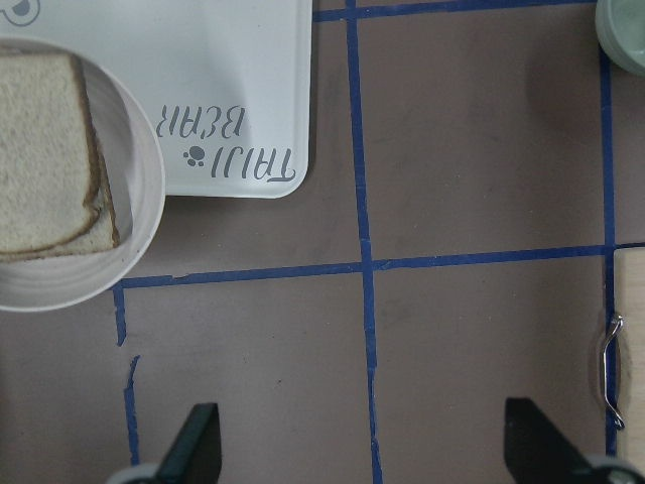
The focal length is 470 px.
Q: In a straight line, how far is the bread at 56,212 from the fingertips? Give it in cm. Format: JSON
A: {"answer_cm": 27}
